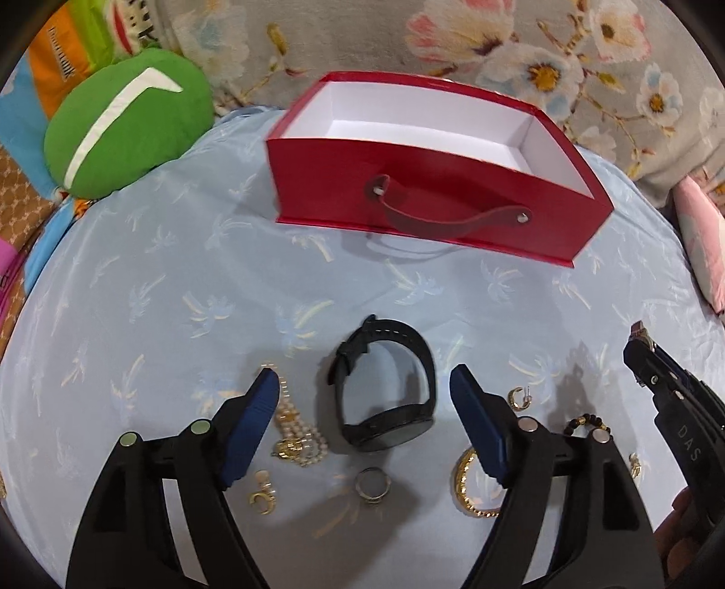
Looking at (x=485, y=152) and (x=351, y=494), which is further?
(x=485, y=152)

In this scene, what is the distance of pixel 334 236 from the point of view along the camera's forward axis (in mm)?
249

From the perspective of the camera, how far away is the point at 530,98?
357 millimetres

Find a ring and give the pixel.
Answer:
[372, 485]

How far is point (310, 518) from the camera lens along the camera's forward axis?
0.388 ft

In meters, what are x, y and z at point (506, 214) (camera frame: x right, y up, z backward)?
(0.121, 0.068, -0.207)

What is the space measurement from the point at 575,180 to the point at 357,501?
0.369m

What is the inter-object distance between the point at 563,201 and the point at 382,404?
0.221 meters

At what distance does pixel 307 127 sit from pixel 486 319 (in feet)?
0.916

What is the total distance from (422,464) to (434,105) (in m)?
0.435

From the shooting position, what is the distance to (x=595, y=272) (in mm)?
248

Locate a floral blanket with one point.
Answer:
(498, 54)

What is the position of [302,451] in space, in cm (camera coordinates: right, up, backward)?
(-3.5, -9.1, -14.1)

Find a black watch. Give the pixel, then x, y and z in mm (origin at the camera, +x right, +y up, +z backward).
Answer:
[385,389], at (15, -60, -170)

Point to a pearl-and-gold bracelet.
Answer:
(297,435)

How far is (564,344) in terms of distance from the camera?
0.192 meters

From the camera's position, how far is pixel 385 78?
0.313m

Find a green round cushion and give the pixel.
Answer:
(127, 122)

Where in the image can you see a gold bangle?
(466, 485)

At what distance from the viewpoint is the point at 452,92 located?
1.027 feet

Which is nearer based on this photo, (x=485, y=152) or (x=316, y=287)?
(x=316, y=287)

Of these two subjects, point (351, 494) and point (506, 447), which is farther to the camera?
point (351, 494)

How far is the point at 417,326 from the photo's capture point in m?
0.198
